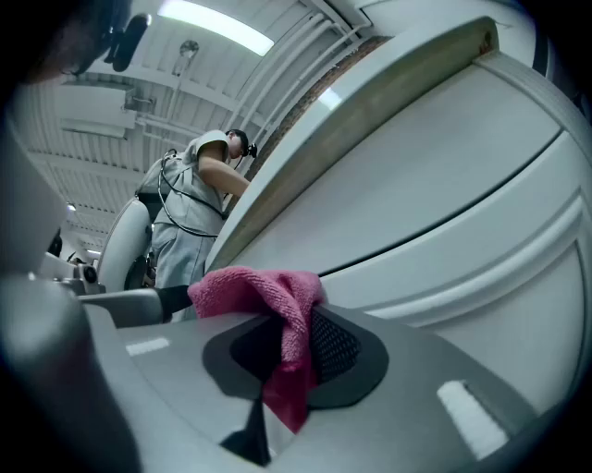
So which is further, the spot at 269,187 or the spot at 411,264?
The spot at 269,187, it's more distant.
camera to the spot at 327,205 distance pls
The depth is 126 mm.
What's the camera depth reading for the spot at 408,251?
70 mm or so.
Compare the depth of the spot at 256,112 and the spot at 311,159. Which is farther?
I think the spot at 256,112.
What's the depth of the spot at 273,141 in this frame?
1459 mm.
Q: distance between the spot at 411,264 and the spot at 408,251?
About 8 mm, straight-line.
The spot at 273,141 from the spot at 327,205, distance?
About 1736 mm apart.
